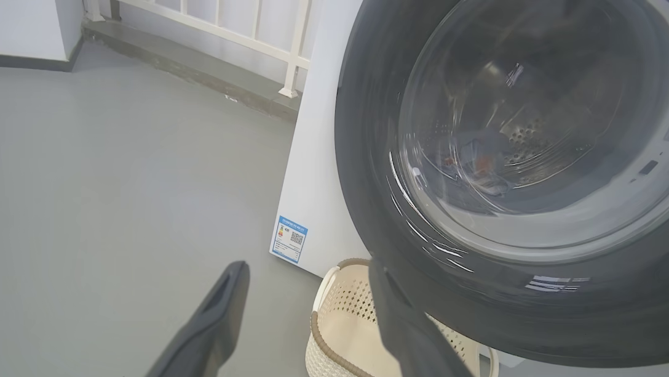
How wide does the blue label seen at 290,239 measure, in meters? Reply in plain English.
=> A gripper closing on the blue label seen at 290,239 needs an opening of about 0.062 m.
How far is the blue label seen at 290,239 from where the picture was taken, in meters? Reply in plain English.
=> The blue label seen at 290,239 has a depth from the camera of 0.599 m.
